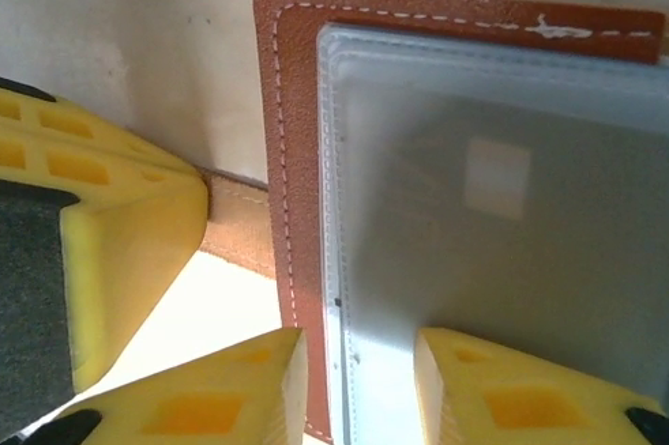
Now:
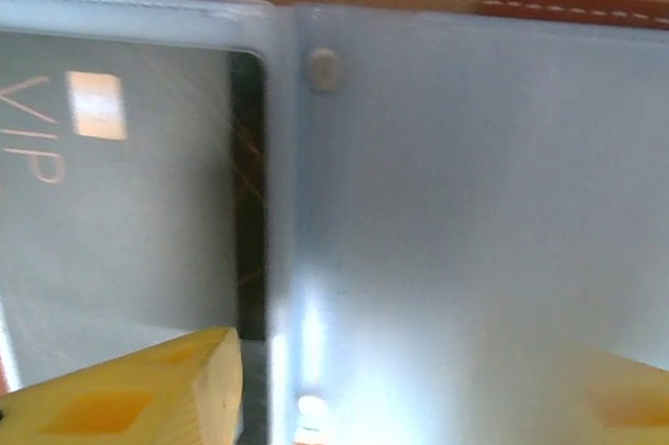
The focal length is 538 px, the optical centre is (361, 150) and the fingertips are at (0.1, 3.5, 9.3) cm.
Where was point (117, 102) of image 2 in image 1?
[523, 179]
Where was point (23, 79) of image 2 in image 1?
[421, 139]
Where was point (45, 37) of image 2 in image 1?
[458, 98]
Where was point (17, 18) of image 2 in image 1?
[430, 74]
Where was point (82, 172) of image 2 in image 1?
[458, 245]
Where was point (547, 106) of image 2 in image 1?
out of view
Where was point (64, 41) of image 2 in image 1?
[480, 105]
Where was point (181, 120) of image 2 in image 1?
[609, 216]
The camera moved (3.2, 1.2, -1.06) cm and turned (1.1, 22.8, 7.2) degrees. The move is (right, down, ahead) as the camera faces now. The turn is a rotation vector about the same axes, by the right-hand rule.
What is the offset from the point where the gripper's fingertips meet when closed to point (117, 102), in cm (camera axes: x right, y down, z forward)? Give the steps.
In image 1: (523, 179)
Lens distortion: small
With the camera's turn undone = (523, 179) rotated by (-1.1, -22.8, -7.2) degrees = (308, 182)
Disparity in x = 308 − 117 = 191 px
Pixels from centre = 308 − 361 = -53 px
Depth = (focal length × move right − pixels from centre × move ahead) / disparity = (538 × 3.2 − (-53) × (-1.06)) / 191 = (1721.6 − 56.18) / 191 = 1665.42 / 191 = 8.7 cm
Right of the camera = (x − centre x) × depth / focal length = (117 − 361) × 8.7 / 538 = -3.9 cm
Down from the camera = (y − centre y) × depth / focal length = (102 − 150) × 8.7 / 538 = -0.8 cm
Offset = (right, down, depth) − fingertips = (-3.9, -0.8, 8.7) − (0.1, 3.5, 9.3) = (-4.0, -4.3, -0.6) cm
Between the fingers? no
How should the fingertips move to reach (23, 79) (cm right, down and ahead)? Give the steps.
In image 1: (421, 139)
Lens distortion: small
With the camera's turn undone = (421, 139) rotated by (-1.1, -22.8, -7.2) degrees = (202, 155)
Disparity in x = 202 − 23 = 179 px
Pixels from centre = 202 − 361 = -159 px
Depth = (focal length × move right − pixels from centre × move ahead) / disparity = (538 × 3.2 − (-159) × (-1.06)) / 179 = (1721.6 − 168.54) / 179 = 1553.06 / 179 = 8.7 cm
Right of the camera = (x − centre x) × depth / focal length = (23 − 361) × 8.7 / 538 = -5.5 cm
Down from the camera = (y − centre y) × depth / focal length = (79 − 150) × 8.7 / 538 = -1.1 cm
Offset = (right, down, depth) − fingertips = (-5.5, -1.1, 8.7) − (0.1, 3.5, 9.3) = (-5.6, -4.6, -0.6) cm
Between the fingers? no
